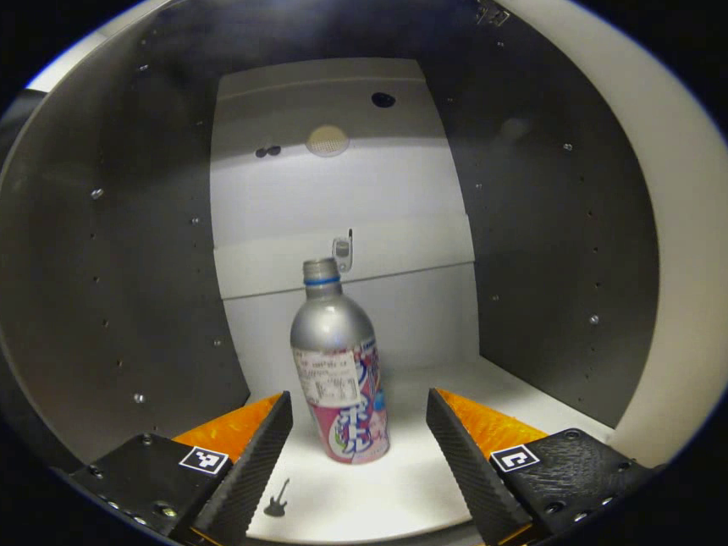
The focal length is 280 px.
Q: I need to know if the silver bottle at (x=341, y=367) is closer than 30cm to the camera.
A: Yes.
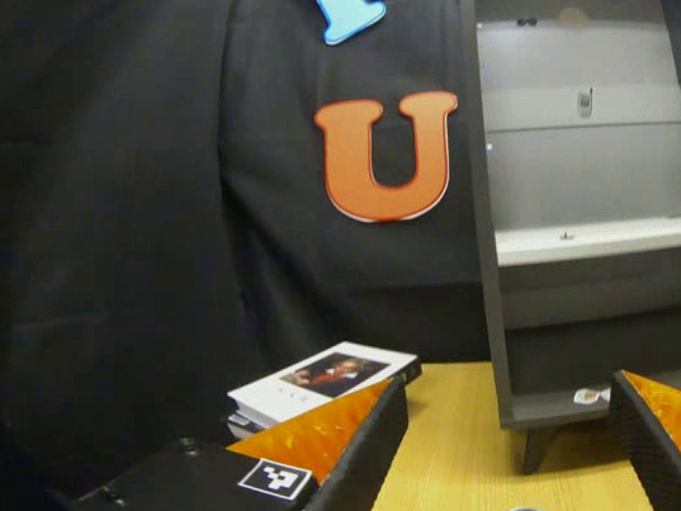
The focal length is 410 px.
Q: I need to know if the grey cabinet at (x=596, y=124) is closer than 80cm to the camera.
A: Yes.
